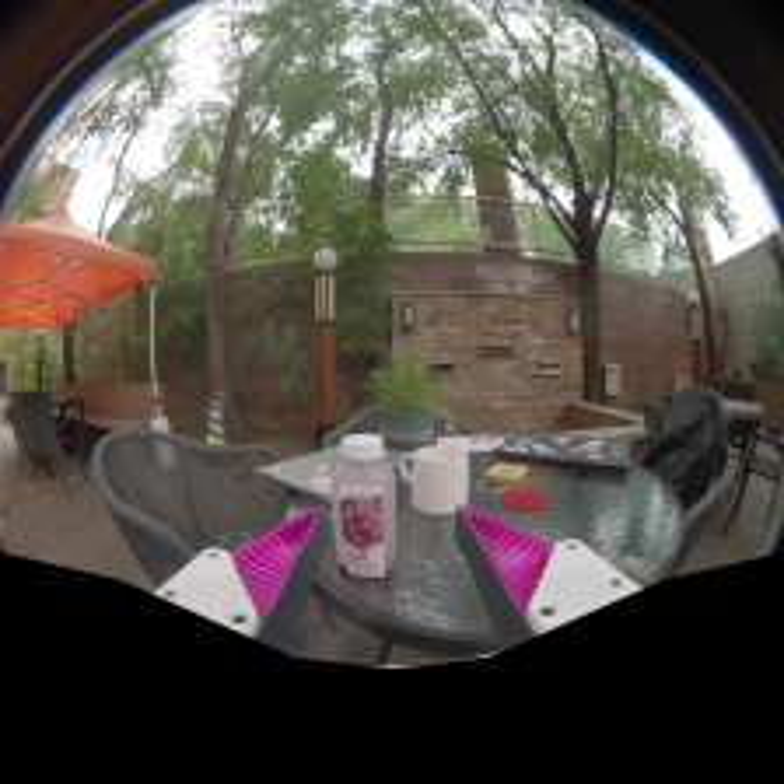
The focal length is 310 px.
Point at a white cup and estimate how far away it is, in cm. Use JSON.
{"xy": [439, 477], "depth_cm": 49.2}
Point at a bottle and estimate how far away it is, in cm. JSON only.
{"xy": [362, 481], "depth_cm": 33.7}
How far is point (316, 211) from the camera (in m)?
3.090
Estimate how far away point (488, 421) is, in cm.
358.2
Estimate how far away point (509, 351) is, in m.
3.508
